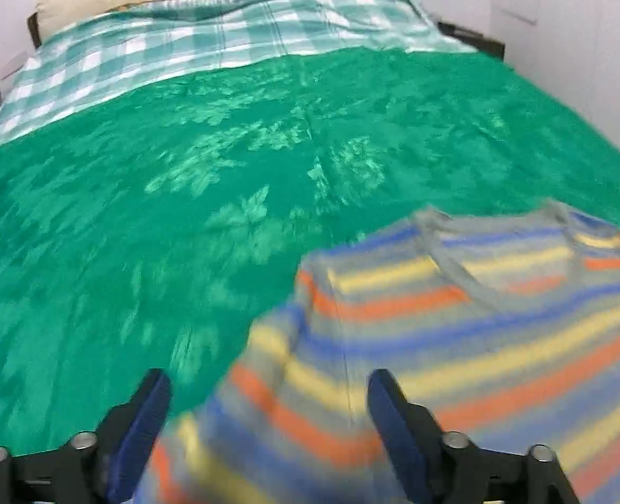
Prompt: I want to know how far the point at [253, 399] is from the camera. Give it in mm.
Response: Estimated at 173 millimeters.

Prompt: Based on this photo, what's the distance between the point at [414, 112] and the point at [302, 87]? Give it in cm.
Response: About 20.0 centimeters apart.

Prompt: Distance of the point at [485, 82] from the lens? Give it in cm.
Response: That's 55.1 centimeters.

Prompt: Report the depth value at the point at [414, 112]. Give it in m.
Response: 0.424 meters.

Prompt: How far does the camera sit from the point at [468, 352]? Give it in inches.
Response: Looks like 7.0 inches.

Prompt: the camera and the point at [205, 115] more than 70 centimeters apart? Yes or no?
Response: No

